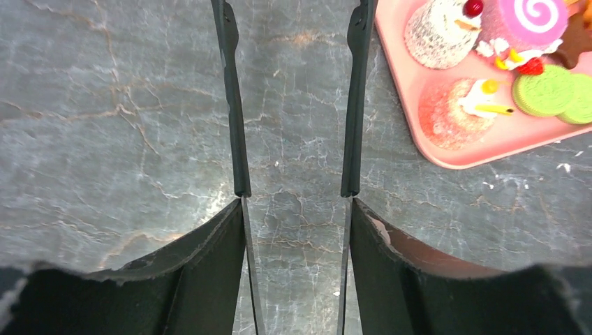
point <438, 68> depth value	24.7cm
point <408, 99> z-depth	24.3cm
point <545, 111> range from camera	23.9cm
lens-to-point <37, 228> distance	20.9cm
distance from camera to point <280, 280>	22.1cm
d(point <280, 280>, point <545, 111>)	24.7cm
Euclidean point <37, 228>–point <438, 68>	32.4cm
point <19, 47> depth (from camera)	22.2cm
